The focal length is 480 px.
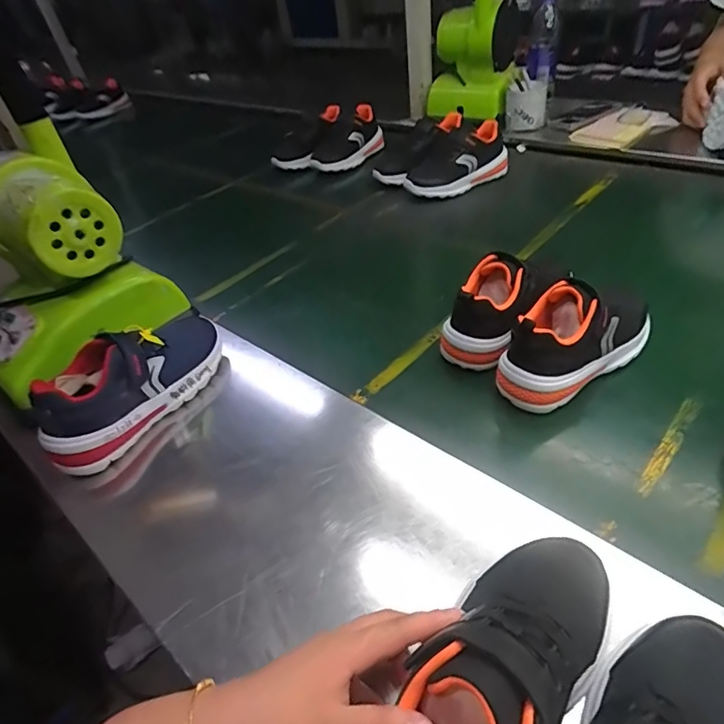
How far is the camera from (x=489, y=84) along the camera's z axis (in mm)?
1110

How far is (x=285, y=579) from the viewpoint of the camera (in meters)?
0.384

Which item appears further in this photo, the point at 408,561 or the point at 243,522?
the point at 243,522

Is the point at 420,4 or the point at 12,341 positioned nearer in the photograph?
the point at 12,341

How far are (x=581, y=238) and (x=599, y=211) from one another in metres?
0.068

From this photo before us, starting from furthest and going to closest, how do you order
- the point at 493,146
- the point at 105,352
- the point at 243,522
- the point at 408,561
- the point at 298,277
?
1. the point at 493,146
2. the point at 298,277
3. the point at 105,352
4. the point at 243,522
5. the point at 408,561

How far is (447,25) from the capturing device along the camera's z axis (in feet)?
3.638

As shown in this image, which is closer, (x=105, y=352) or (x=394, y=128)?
(x=105, y=352)

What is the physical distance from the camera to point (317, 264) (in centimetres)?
78.2

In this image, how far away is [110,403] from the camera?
469 millimetres

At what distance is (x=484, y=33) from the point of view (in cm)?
105.1

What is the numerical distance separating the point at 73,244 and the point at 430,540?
0.477 meters

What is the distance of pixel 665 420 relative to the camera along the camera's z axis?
1297 mm

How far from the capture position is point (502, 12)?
1.022 metres

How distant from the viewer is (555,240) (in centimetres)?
113.9

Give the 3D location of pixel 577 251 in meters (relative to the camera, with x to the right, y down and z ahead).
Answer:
(0.520, -0.267, 1.165)

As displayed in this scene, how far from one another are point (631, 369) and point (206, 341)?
3.839ft

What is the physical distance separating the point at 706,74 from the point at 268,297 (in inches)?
37.04

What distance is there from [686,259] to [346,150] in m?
0.851

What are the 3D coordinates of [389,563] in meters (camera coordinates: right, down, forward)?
(0.022, 0.159, 0.382)

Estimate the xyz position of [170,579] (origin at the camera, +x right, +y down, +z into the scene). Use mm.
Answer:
(-158, 178, 397)

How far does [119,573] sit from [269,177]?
928 mm

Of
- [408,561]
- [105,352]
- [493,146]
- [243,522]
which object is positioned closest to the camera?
[408,561]
